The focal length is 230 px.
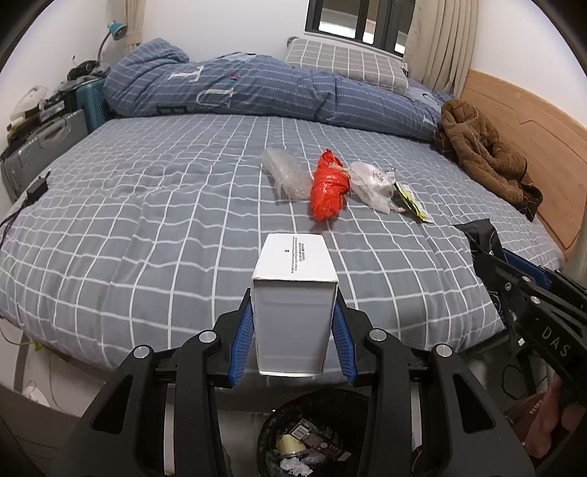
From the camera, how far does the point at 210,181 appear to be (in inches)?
14.53

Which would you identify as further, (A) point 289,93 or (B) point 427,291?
(A) point 289,93

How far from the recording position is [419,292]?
243 mm

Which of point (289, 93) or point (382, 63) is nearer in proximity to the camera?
point (289, 93)

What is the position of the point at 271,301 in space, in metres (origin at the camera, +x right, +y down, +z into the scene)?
(-0.009, 0.028, 0.102)

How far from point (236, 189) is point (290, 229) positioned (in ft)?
0.416

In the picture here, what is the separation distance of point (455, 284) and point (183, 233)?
0.387 metres

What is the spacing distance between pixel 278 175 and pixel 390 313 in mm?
259

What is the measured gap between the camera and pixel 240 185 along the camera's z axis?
0.371 m

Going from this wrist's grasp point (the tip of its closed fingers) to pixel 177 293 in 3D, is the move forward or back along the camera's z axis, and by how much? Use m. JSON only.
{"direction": "forward", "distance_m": 0.074}

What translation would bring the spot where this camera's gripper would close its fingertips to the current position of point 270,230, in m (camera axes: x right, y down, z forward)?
(-0.027, -0.048, 0.171)

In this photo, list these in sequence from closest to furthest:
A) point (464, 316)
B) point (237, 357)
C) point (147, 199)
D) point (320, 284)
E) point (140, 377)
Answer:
point (140, 377) → point (237, 357) → point (320, 284) → point (464, 316) → point (147, 199)

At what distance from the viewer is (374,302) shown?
227mm

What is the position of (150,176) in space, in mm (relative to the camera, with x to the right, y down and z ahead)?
(-273, -125, 363)

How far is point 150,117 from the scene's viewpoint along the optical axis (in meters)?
0.734

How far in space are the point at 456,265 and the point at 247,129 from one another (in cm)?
66.2

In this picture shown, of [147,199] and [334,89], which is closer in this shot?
[147,199]

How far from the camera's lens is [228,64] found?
664mm

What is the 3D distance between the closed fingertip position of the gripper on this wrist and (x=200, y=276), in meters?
0.134

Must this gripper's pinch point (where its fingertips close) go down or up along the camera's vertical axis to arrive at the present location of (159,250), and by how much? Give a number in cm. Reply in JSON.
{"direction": "up", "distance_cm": 2.3}

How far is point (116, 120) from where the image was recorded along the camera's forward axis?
2.309ft

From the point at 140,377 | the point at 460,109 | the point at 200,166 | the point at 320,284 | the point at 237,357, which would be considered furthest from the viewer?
the point at 460,109

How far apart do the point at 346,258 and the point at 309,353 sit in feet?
0.566

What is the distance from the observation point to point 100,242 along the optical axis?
9.03 inches

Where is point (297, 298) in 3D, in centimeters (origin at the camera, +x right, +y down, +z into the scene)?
(0.3, 2.6, 10.1)

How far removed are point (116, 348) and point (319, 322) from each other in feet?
0.747

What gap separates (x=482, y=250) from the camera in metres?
0.120
